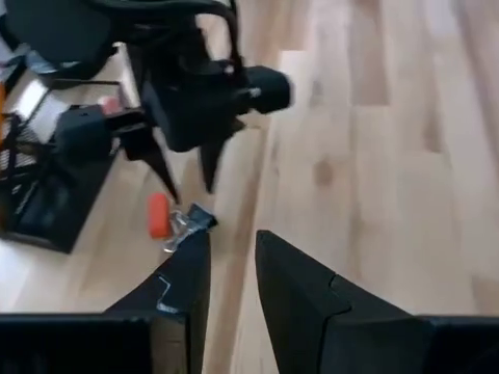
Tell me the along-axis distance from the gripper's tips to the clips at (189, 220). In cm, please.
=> 20.5
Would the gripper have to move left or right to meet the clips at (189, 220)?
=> left
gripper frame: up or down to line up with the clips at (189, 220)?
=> down
